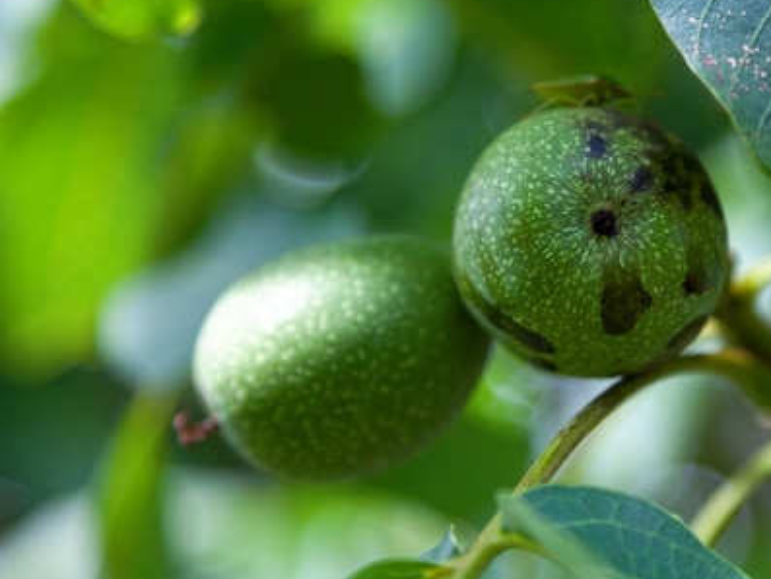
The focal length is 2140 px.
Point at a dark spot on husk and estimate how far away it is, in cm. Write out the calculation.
Location: (515, 327)
Edge pixels: (474, 302), (556, 352)
Size in pixels = √((556 − 474)² + (352 − 302)²) = 96 px
Real size ≈ 1.4 cm
Depth = focal length × real size ÷ size in pixels = 2140 × 1.4 ÷ 96 = 31.2 cm
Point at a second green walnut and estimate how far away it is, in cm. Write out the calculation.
Location: (591, 241)
Edge pixels: (478, 162), (703, 323)
Size in pixels = √((703 − 478)² + (323 − 162)²) = 277 px
Real size ≈ 3.9 cm
Depth = focal length × real size ÷ size in pixels = 2140 × 3.9 ÷ 277 = 30.1 cm
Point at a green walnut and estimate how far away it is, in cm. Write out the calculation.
Location: (338, 356)
Edge pixels: (206, 403), (467, 313)
Size in pixels = √((467 − 206)² + (403 − 313)²) = 276 px
Real size ≈ 4.3 cm
Depth = focal length × real size ÷ size in pixels = 2140 × 4.3 ÷ 276 = 33.3 cm
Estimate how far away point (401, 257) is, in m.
0.34
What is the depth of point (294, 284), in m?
0.34
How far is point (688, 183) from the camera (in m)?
0.31
